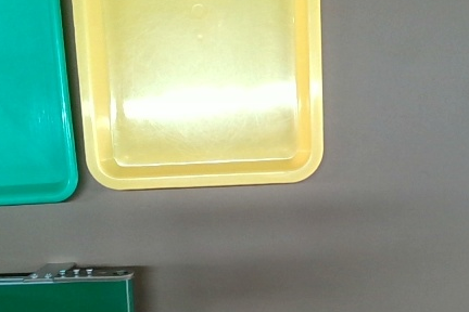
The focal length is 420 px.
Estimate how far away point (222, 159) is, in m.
0.494
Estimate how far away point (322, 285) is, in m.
0.512
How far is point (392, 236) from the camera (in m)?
0.504
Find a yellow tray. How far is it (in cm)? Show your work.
Position in the image: (200, 73)
Endpoints: (78, 65), (321, 60)
Span in the image = sqrt((321 - 78)^2 + (65 - 60)^2) = 243 px
Real span: about 26.5 cm
Distance = focal length * real span / span in the image = 420 * 26.5 / 243 = 45.8 cm
